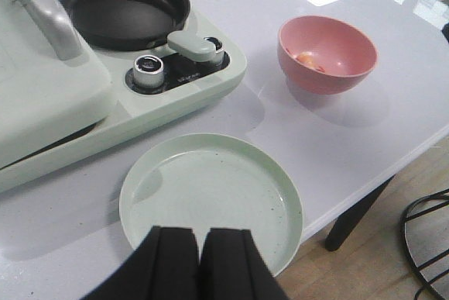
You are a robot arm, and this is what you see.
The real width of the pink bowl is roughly 13.5 cm.
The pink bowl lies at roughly 55.7 cm from the camera.
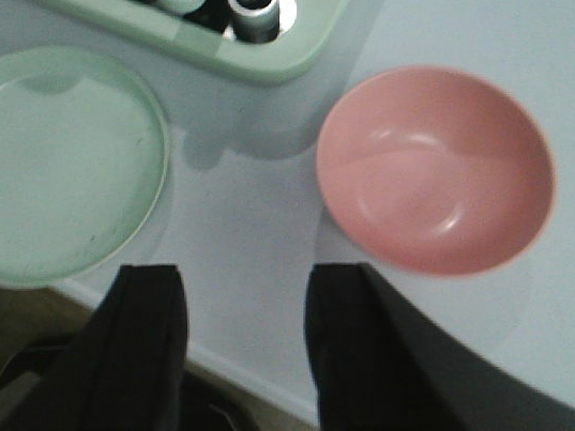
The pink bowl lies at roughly 36.0 cm from the camera.
